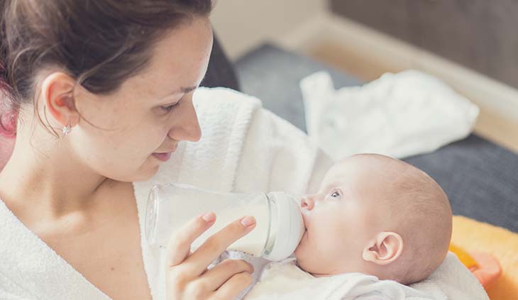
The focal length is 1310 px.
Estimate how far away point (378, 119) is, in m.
1.546
